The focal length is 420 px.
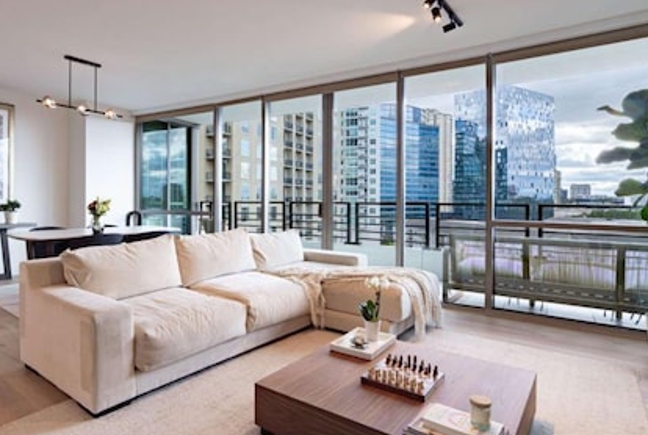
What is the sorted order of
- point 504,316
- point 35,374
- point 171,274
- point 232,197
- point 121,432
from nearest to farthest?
1. point 121,432
2. point 35,374
3. point 171,274
4. point 504,316
5. point 232,197

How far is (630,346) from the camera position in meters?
3.70

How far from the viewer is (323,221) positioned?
5.27 meters

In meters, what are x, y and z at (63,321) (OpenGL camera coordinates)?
(-1.44, -0.58, -2.12)

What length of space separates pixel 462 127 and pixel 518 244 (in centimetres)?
131

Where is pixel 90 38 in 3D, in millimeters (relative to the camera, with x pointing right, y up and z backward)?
(-2148, 1647, -3505)

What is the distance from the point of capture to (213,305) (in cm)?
266

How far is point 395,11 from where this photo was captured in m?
3.35

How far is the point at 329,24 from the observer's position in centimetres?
353

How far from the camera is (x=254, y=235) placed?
4140 millimetres

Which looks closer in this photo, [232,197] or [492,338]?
[492,338]

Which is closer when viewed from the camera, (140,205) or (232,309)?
(232,309)

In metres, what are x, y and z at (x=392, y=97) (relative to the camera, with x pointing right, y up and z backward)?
(0.74, 1.39, -5.02)

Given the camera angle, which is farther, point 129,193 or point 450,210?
point 129,193

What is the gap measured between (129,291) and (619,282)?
4.07 metres

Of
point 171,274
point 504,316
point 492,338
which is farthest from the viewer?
point 504,316

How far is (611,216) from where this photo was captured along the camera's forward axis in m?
4.10

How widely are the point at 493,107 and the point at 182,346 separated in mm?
3704

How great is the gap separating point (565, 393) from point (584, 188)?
2.16m

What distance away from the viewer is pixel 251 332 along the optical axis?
2972 millimetres

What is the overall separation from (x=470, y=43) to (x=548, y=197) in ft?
5.31

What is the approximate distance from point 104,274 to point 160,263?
0.48 m

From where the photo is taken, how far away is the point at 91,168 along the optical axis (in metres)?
5.89
